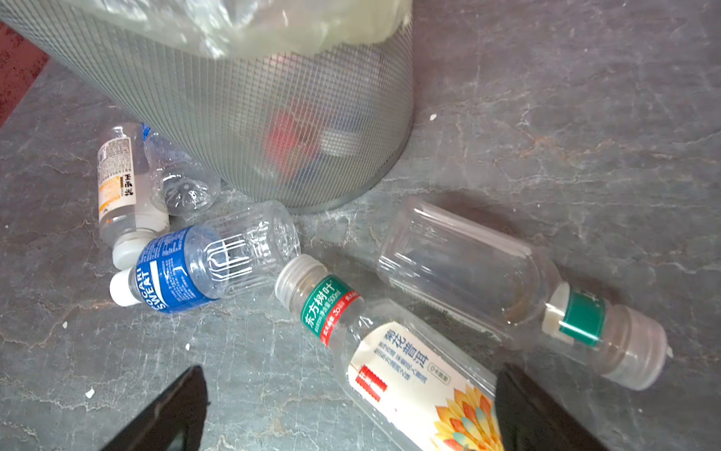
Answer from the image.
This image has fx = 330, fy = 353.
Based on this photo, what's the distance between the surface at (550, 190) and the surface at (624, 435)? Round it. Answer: Approximately 6 inches.
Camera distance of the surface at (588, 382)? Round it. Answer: Approximately 9 inches.
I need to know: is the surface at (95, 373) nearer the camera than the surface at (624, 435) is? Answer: No.
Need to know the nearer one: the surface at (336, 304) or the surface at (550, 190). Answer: The surface at (336, 304).
